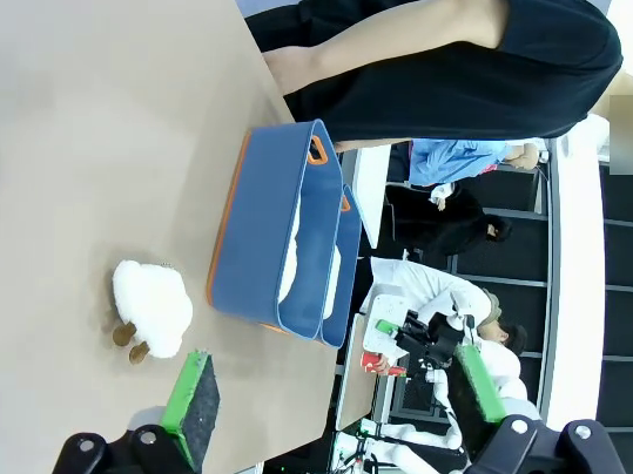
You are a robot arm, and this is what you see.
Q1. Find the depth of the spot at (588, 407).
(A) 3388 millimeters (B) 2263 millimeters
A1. A

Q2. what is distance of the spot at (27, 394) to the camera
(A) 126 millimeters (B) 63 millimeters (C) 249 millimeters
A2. C

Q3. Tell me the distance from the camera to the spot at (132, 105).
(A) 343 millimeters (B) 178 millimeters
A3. A

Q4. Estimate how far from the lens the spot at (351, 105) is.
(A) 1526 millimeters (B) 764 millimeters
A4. B

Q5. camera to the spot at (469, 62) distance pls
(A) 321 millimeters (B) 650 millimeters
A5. B

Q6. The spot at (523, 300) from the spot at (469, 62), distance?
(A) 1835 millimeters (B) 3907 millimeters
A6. B

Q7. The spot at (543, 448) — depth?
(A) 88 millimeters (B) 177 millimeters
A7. A

